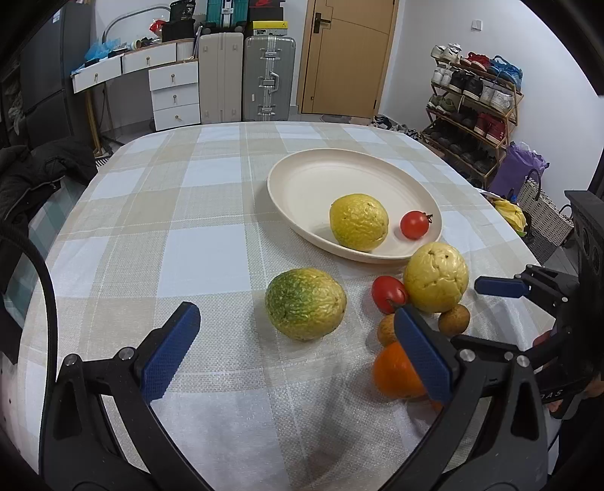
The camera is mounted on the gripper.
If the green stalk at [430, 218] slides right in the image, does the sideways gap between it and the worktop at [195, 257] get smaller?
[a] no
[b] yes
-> [a] no
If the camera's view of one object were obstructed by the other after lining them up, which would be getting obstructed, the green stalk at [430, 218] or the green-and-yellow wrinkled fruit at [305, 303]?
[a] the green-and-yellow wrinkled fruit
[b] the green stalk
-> [b] the green stalk
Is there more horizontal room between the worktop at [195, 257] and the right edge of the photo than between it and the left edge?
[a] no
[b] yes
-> [b] yes
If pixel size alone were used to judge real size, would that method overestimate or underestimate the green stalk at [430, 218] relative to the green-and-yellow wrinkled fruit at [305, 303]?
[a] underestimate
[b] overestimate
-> [a] underestimate
